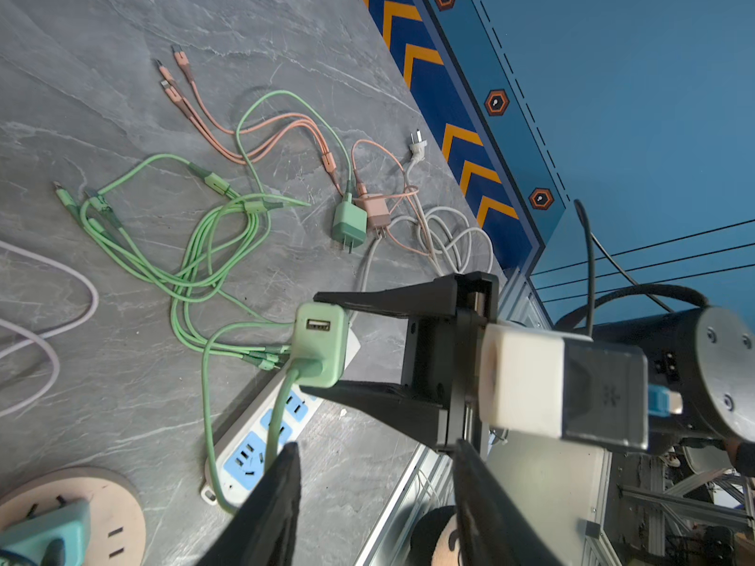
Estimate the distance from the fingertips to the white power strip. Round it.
0.24m
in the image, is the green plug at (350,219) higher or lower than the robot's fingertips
higher
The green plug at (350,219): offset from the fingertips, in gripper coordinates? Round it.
0.03m left, then 0.04m down, then 0.35m forward
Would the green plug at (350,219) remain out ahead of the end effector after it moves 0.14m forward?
yes
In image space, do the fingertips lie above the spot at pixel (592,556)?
yes
